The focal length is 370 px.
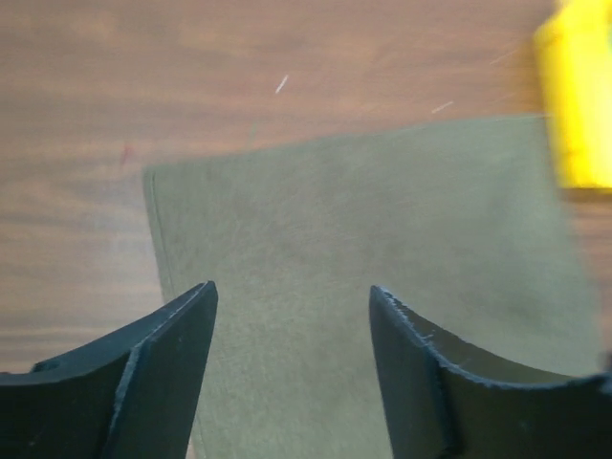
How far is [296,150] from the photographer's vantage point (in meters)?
0.41

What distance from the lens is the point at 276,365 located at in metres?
0.37

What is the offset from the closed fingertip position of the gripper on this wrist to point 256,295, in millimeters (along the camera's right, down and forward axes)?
(-48, 39, 228)

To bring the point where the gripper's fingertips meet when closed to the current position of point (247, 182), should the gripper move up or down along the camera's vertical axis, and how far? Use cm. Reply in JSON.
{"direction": "up", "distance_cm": 7.7}

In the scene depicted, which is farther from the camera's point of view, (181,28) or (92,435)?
(181,28)

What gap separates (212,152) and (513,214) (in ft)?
1.17

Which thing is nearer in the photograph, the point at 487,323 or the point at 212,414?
the point at 212,414

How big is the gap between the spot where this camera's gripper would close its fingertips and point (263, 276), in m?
0.24

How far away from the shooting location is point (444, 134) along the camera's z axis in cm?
44.3

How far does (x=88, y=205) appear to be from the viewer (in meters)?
0.36

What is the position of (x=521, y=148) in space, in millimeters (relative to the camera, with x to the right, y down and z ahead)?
(261, -105, 461)

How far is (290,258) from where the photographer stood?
38.7 centimetres

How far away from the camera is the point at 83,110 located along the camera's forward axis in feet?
1.21

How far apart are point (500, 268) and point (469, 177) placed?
0.11 m

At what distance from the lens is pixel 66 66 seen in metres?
0.37

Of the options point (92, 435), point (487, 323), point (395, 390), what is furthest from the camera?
point (487, 323)

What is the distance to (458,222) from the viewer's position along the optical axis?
43.0 centimetres

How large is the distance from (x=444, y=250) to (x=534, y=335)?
0.15 metres

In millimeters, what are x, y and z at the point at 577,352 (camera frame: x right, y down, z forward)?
(314, 142, 436)

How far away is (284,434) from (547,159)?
0.45 metres

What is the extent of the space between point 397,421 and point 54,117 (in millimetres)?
416

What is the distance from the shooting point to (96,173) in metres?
0.36

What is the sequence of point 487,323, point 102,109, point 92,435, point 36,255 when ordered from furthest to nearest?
point 487,323 > point 102,109 > point 36,255 > point 92,435

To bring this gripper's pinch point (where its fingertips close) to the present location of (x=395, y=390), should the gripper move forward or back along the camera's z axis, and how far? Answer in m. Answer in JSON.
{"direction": "back", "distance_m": 0.043}

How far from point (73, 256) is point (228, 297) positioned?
150mm

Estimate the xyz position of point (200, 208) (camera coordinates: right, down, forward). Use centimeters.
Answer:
(-11.3, -2.4, 37.8)

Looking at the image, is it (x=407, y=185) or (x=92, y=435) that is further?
(x=407, y=185)
